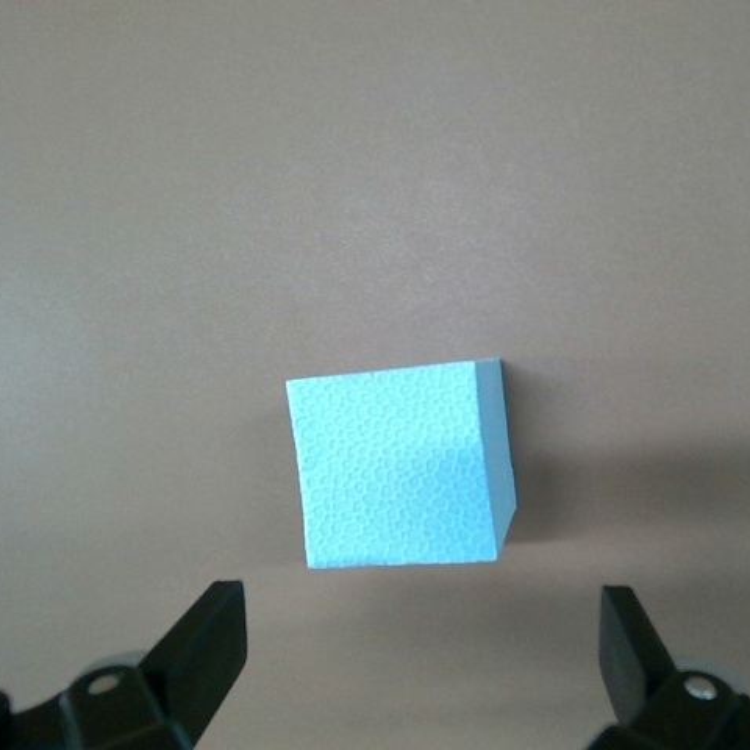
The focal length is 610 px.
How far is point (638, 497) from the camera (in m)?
0.229
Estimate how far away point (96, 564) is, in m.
0.270
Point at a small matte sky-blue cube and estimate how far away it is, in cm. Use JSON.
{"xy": [403, 449], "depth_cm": 18.1}
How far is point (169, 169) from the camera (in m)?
0.255
